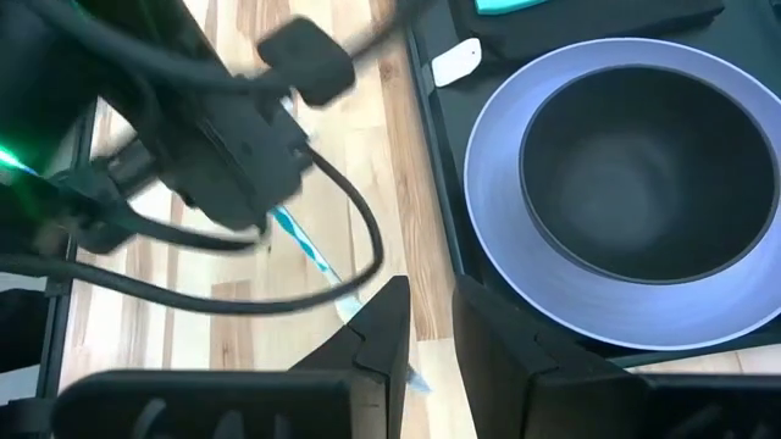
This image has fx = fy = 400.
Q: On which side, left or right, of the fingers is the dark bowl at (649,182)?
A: Right
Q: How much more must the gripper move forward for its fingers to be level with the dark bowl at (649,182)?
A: Around 7.6 inches
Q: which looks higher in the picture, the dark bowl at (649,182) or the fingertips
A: The dark bowl at (649,182)
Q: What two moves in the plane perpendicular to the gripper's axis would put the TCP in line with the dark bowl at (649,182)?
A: 7.2 inches right and 0.8 inches down
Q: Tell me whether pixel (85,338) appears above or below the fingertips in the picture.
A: Below
